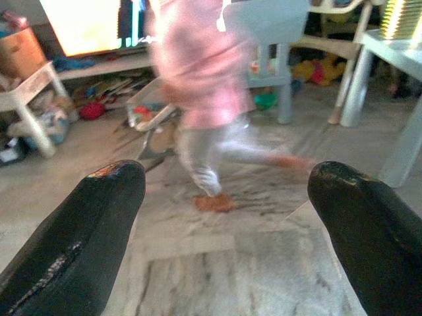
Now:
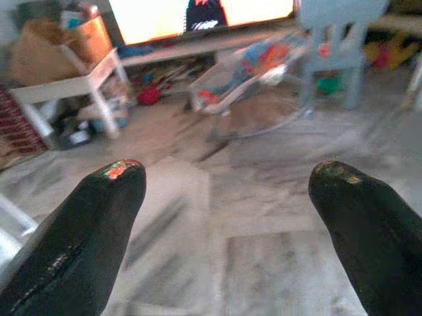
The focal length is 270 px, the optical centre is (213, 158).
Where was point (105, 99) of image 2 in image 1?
[37, 115]
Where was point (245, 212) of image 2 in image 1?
[169, 233]
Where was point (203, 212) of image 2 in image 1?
hidden
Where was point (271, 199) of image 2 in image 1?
[196, 218]
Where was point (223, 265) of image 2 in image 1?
[139, 291]
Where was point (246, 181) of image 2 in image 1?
[175, 200]
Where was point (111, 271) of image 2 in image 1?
on the gripper
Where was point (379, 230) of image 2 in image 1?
on the gripper
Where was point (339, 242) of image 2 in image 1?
on the gripper
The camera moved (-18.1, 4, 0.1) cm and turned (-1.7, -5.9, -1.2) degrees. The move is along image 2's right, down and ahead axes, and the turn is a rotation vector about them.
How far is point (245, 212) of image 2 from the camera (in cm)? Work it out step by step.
Same point in image 1: (169, 233)
Lens distortion: small
Corrected for the turn = (169, 233) rotated by (1.7, 5.9, 1.2) degrees = (196, 223)
Disparity in x = 196 - 245 = -49 px
Pixels from centre = 196 - 213 = -17 px
Depth = (focal length × move right - pixels from centre × move ahead) / disparity = (270 × (-18.1) - (-17) × 0.1) / (-49) = (-4887 - (-1.7)) / (-49) = -4885.3 / (-49) = 99.7 cm
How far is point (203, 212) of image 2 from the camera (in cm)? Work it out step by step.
Same point in image 1: hidden, so can't triangulate
Depth ≈ 103.5 cm
